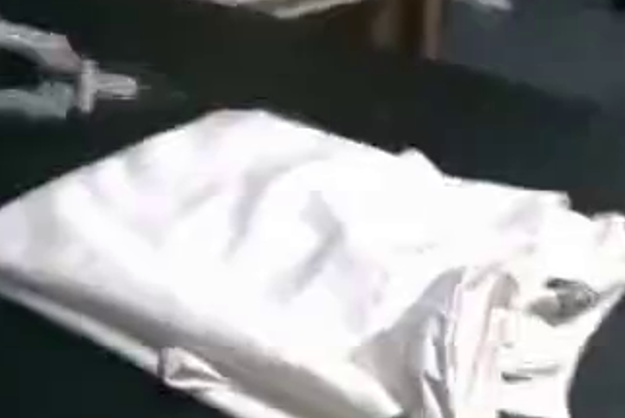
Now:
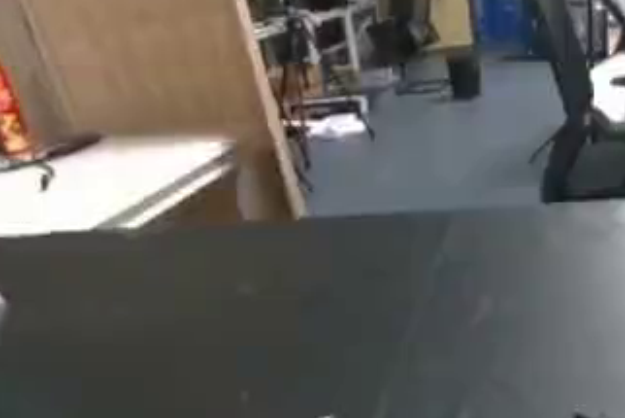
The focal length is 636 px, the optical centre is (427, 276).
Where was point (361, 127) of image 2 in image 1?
[507, 5]
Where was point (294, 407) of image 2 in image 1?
hidden
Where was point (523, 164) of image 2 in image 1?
out of view
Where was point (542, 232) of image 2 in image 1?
out of view
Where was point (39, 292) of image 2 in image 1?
[175, 47]
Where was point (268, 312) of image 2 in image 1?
[388, 136]
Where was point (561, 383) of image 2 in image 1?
out of view
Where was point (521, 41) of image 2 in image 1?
out of view
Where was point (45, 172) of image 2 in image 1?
out of view
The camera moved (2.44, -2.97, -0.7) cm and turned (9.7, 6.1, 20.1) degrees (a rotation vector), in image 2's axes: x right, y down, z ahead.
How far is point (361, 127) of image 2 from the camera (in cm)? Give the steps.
In image 1: (507, 5)
Lens distortion: small
Corrected for the turn = (507, 5) rotated by (-9.7, -6.1, -20.1) degrees = (363, 124)
Parallax in y = 124 - 127 = -3 px, too small to triangulate
Depth ≈ 469.1 cm
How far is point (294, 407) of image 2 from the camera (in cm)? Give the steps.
In image 1: hidden, so can't triangulate
Depth ≈ 40.5 cm
